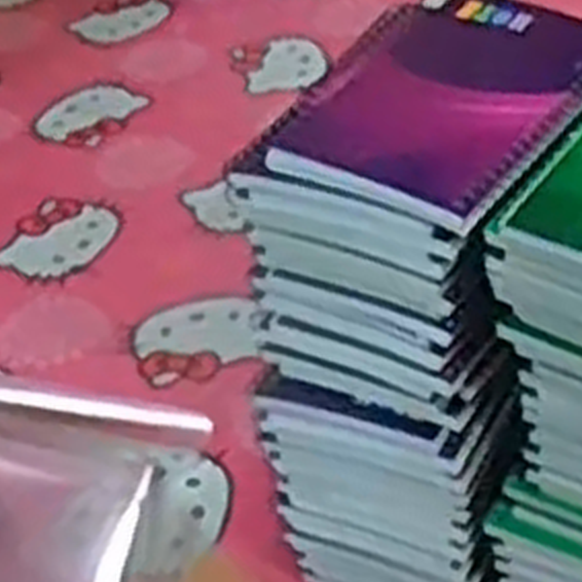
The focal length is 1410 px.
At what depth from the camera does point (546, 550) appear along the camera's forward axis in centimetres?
56.1

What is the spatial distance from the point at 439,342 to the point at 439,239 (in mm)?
53

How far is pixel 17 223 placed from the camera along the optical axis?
947 millimetres

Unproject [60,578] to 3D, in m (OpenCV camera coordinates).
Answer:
(-0.104, 0.130, 0.653)

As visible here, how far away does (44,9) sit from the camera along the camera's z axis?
121.7 cm

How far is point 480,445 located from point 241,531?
0.616ft

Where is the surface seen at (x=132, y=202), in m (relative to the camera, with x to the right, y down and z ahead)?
(-0.105, -0.059, 0.943)

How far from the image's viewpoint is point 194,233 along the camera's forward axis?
906 millimetres

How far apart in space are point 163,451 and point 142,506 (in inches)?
1.17

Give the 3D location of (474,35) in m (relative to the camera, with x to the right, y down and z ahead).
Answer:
(0.072, -0.101, 0.548)

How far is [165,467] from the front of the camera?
71.8cm

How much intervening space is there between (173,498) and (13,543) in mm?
94

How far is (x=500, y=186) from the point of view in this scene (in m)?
0.467

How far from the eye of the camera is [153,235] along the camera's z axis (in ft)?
2.979

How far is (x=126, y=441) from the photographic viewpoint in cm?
70.3

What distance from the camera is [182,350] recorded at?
0.807 meters

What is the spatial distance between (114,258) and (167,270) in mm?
40
